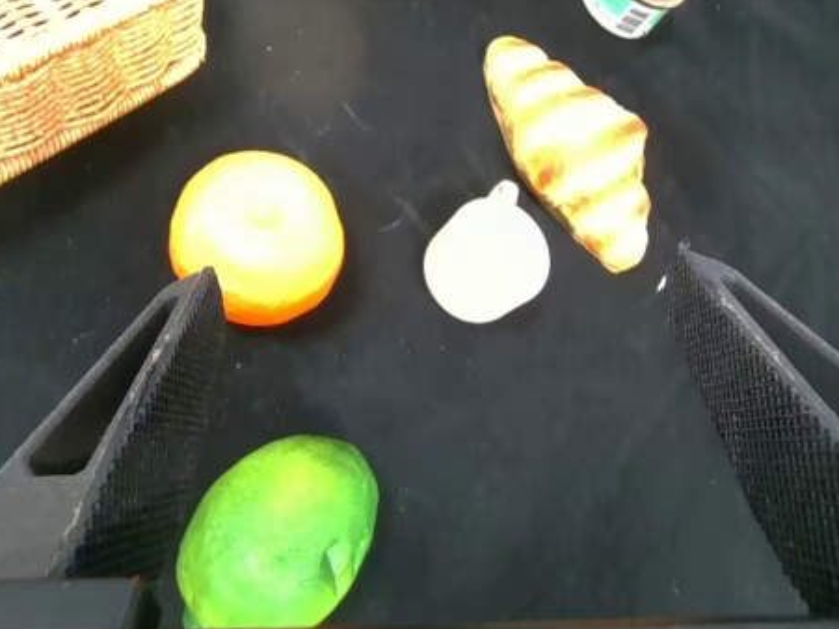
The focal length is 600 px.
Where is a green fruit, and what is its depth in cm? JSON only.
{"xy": [281, 527], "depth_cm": 20.0}
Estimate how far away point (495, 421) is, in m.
0.300
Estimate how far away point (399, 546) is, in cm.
26.3
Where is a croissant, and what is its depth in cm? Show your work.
Location: (575, 136)
Endpoints: (488, 51), (647, 219)
Size in pixels = sqrt((647 - 488)^2 + (219 - 51)^2) = 231 px
Real size: about 13.6 cm
Distance from the camera = focal length * real size / size in pixels = 600 * 13.6 / 231 = 35.3 cm
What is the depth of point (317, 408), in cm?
27.2
